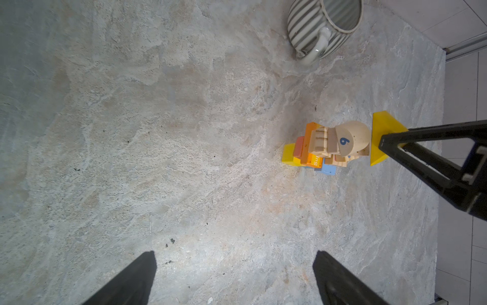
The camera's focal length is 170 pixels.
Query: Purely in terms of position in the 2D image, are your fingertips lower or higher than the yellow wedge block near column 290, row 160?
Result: lower
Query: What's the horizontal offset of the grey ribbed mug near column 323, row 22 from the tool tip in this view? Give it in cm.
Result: right 12.7
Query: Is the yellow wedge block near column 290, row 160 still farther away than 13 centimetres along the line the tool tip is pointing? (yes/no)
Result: yes
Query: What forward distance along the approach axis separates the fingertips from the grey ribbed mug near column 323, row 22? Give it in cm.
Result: 23.0
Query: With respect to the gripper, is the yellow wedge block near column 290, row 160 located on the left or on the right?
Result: right
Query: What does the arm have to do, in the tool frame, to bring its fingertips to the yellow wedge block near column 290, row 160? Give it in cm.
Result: right 9.2; down 3.3; forward 18.6
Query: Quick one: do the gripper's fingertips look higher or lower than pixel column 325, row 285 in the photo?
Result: higher
